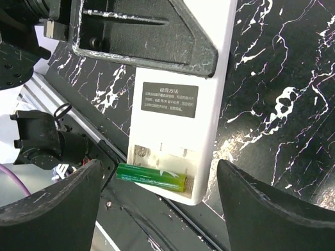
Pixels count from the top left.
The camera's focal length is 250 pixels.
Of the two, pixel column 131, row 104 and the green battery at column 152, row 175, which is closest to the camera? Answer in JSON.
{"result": "green battery at column 152, row 175"}
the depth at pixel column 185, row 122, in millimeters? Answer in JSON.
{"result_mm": 137}
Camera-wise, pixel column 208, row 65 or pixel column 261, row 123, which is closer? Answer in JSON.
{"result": "pixel column 208, row 65"}
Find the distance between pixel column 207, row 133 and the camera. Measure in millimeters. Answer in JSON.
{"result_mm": 132}
